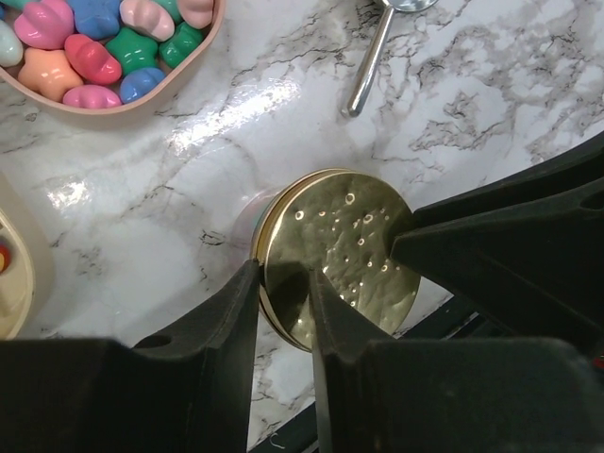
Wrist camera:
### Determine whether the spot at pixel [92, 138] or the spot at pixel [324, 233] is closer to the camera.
The spot at pixel [324, 233]

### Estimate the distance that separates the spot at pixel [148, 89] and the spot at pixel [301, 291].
About 11.3 cm

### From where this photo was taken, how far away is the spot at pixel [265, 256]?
About 14.7 cm

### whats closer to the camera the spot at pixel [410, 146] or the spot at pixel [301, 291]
The spot at pixel [301, 291]

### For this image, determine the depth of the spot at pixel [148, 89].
About 16.5 cm

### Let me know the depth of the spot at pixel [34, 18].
About 15.1 cm

